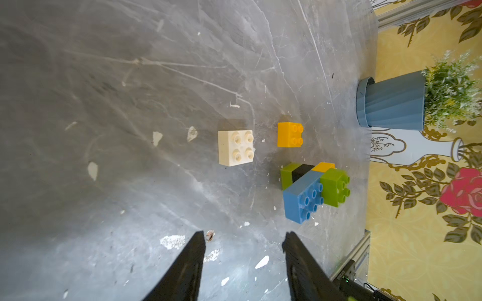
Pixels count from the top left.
Question: Counting pixel rows from the top of the image, which of the lime green brick at (335, 179) or the yellow lego brick at (290, 130) has the lower row index?
Answer: the yellow lego brick

Question: To drop the lime green brick at (335, 179) out of the shot soonest, which way should the camera pan, left or right?
Answer: left

